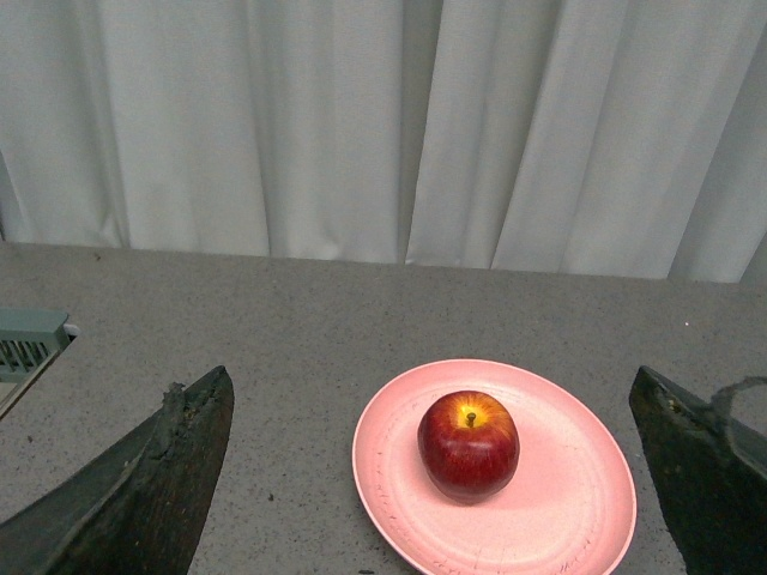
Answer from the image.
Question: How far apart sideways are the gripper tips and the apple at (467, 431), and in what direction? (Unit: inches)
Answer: 2.1 right

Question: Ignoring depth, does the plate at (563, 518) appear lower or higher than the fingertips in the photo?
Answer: Lower.

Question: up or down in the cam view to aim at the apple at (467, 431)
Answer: down

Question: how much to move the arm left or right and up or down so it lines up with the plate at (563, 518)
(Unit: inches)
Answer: 5.2 right / 10.7 down

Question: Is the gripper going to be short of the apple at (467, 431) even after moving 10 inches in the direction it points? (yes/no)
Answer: No.

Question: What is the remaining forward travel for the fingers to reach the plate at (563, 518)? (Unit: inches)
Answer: 6.1

